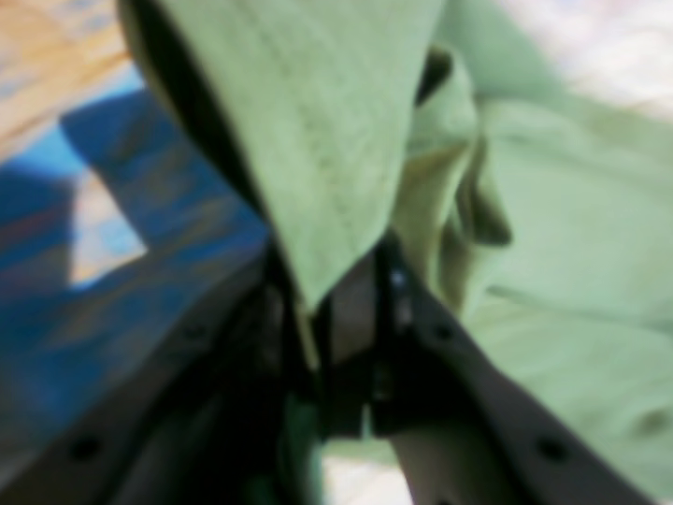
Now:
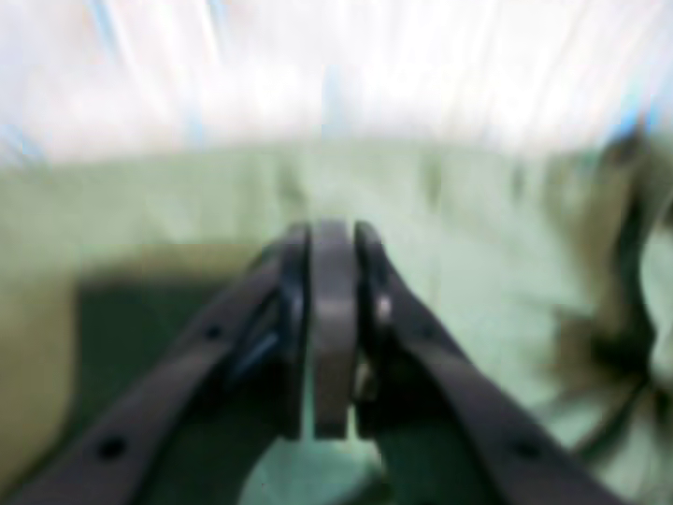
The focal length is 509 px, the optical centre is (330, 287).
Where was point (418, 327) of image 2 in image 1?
on the gripper
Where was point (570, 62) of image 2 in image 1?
out of view
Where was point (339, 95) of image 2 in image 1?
out of view
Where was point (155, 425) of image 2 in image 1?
on the gripper
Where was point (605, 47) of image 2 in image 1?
out of view
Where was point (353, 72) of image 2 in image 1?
out of view
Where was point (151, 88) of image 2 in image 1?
out of view
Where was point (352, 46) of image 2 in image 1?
out of view
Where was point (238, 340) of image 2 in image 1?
on the gripper
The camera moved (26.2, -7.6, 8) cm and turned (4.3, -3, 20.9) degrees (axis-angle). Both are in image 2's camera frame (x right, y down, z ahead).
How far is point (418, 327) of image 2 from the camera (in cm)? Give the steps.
Same point in image 1: it moves with the camera, so can't triangulate
Depth by eye ≈ 8.8 cm
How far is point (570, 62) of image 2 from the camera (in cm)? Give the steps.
Same point in image 1: out of view, so can't triangulate
Depth by eye ≈ 20.3 cm
